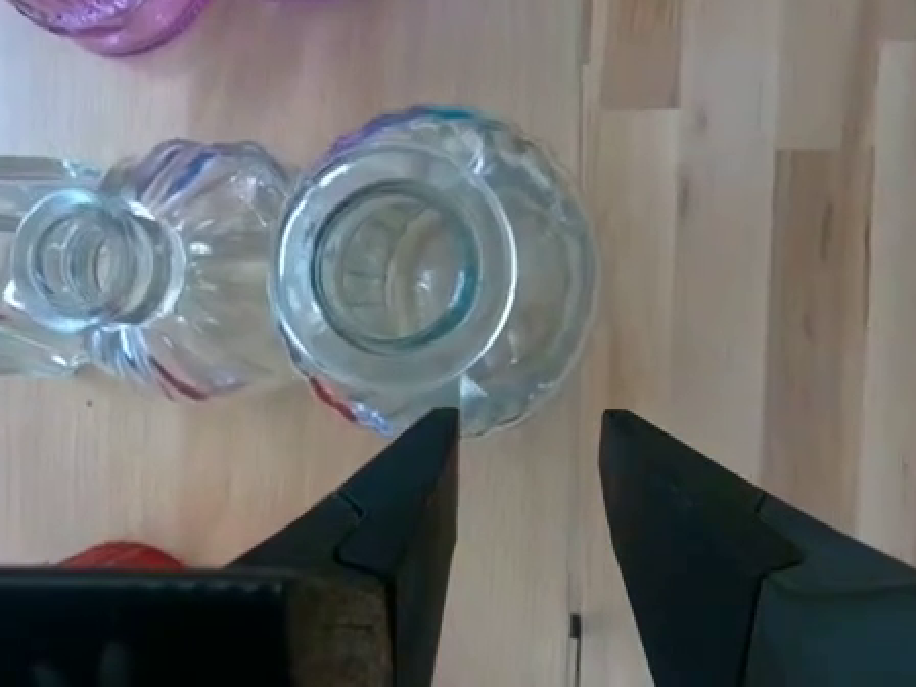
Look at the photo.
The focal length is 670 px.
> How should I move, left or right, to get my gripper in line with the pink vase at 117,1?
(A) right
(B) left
B
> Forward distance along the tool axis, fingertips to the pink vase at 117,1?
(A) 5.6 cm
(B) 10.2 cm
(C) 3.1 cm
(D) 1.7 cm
B
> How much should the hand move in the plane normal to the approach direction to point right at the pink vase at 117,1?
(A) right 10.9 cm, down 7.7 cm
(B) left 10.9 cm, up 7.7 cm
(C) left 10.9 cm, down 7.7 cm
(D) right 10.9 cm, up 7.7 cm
B
